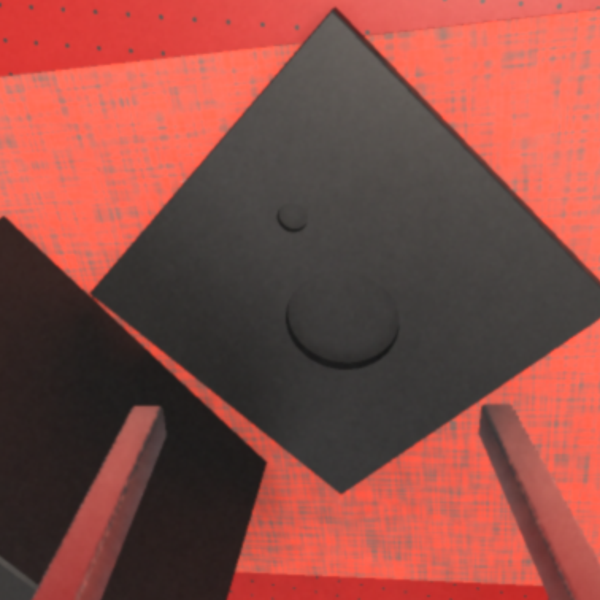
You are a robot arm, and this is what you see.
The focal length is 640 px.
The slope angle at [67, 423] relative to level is 90°.
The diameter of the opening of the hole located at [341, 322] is 36 millimeters.
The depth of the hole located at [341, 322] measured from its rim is 4 millimeters.
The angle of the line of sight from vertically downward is 30°.
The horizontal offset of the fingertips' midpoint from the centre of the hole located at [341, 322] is 4 millimeters.
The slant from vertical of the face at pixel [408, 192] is 90°.
